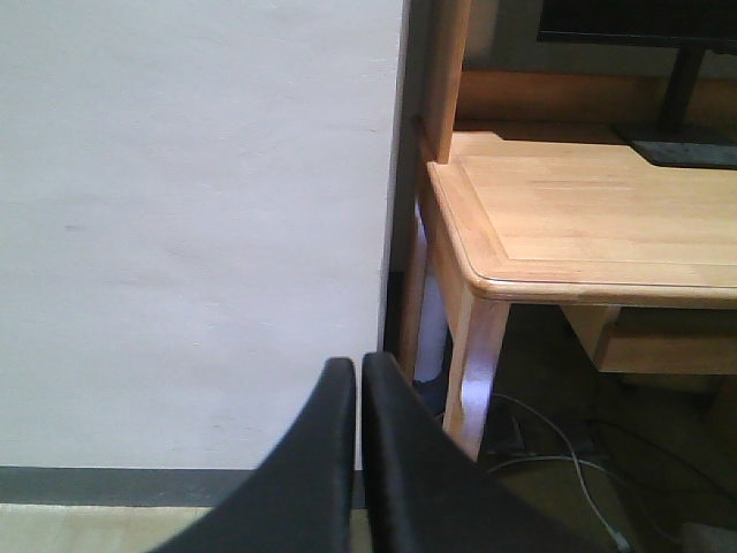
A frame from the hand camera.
(1) Could you estimate how far the spot at pixel (417, 191) is from the camera in cm?
Solution: 90.2 cm
(2) Find the difference in distance from the camera, the spot at pixel (553, 476) versus the spot at pixel (259, 85). (in cm)
Solution: 53.1 cm
(3) The spot at pixel (593, 239) and the spot at pixel (343, 68): which is further from the camera?
Solution: The spot at pixel (343, 68)
(4) So how far away from us is the spot at pixel (324, 40) in this picture in cm?
Solution: 70.0 cm
